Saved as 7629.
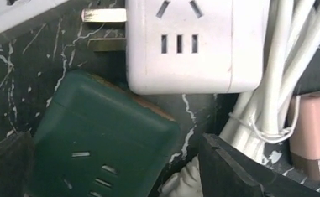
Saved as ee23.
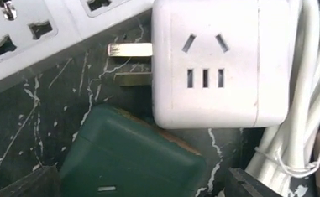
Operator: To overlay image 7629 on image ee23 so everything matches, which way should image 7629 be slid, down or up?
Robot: down
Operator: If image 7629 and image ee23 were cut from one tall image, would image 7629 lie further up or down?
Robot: down
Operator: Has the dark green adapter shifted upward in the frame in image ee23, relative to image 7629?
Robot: no
